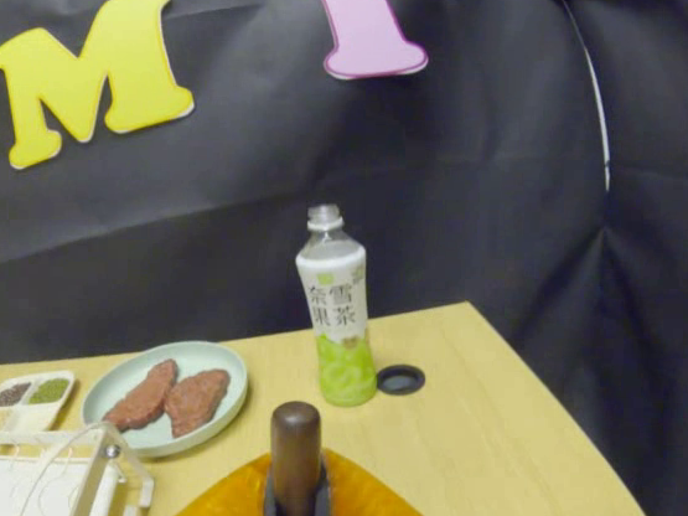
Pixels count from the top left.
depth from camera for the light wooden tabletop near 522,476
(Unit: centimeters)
About 25.8cm.
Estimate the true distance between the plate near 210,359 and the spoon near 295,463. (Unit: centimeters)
About 40.5cm.
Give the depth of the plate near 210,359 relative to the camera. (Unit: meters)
I'd say 0.466m.
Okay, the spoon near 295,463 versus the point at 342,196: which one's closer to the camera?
It's the spoon near 295,463.
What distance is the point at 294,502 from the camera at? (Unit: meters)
0.100m, roughly.
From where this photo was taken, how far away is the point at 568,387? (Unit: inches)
Roughly 29.2in.
